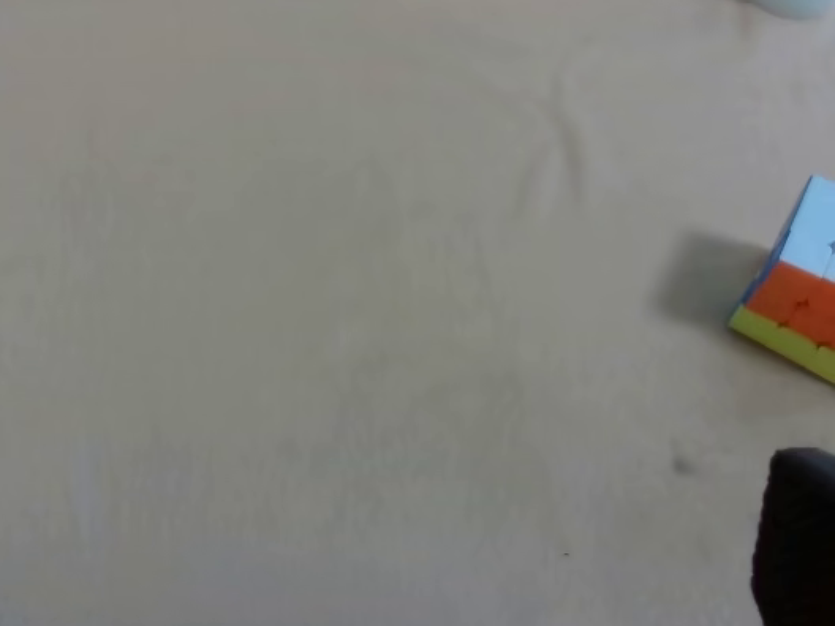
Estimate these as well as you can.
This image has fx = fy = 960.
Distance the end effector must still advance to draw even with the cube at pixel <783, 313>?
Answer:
27.2 cm
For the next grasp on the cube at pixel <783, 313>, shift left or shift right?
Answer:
right
